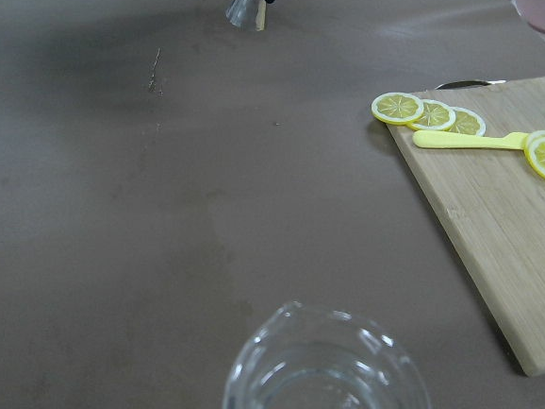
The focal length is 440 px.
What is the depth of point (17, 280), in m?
0.373
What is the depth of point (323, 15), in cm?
70.1
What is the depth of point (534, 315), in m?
0.338
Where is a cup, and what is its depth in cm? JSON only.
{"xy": [312, 357], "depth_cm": 32.7}
